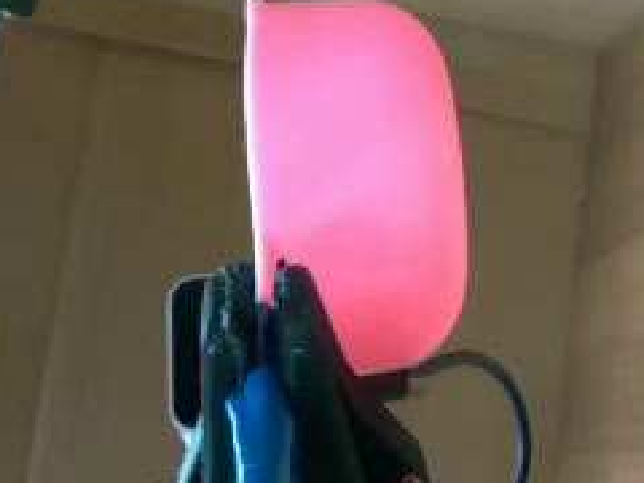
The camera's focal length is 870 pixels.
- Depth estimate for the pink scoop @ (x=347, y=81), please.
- 0.14 metres
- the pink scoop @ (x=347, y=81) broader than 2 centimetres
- yes
